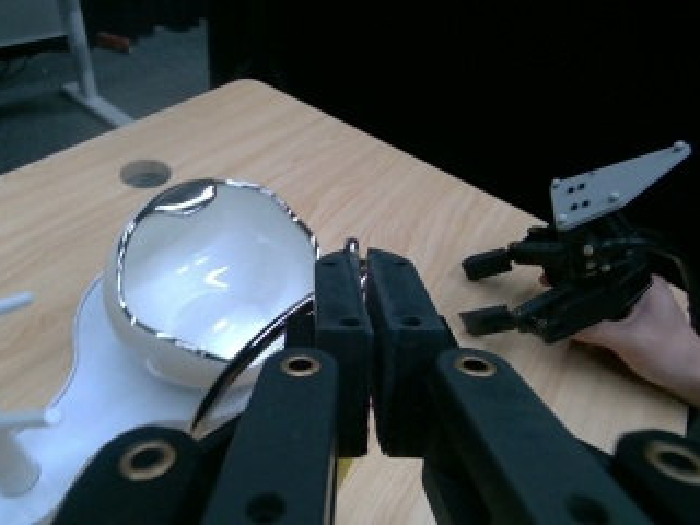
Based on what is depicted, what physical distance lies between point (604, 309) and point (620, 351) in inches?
2.59

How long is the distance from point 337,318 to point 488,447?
0.035 metres

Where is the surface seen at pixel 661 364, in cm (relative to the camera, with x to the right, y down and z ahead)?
(27.4, 9.0, 43.9)

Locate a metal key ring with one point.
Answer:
(248, 355)

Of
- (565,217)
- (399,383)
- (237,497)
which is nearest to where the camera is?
(237,497)

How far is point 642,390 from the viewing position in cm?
47.2

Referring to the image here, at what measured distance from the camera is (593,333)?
443 millimetres

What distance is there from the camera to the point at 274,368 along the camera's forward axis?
73mm

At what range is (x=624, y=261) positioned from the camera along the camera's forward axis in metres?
0.389

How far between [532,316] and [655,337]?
0.119 metres

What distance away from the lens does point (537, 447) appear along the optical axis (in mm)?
59

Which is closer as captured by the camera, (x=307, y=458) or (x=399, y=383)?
(x=307, y=458)

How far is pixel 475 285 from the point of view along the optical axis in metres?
0.533

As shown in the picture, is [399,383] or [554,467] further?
[399,383]

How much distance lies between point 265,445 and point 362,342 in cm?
3.0

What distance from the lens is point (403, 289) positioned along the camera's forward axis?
9.5 centimetres

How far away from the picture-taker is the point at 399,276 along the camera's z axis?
10.5 centimetres

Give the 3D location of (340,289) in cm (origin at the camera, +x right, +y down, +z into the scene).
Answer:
(-0.2, 0.6, 9.7)

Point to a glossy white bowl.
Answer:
(206, 263)
